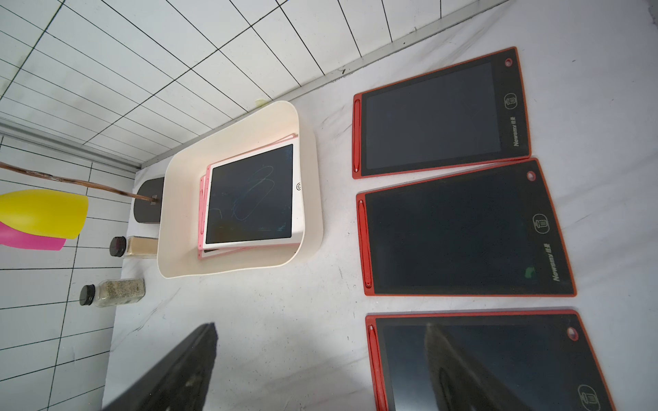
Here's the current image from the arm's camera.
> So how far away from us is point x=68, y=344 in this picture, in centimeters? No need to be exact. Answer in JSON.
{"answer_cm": 60}
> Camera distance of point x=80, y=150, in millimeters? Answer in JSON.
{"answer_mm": 684}
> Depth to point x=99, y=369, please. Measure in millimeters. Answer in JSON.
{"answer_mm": 647}
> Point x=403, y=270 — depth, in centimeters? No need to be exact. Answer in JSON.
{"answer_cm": 31}
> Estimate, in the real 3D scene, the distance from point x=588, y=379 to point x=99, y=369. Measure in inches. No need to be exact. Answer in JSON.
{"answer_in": 40}
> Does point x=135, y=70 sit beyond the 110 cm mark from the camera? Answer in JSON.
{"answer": false}
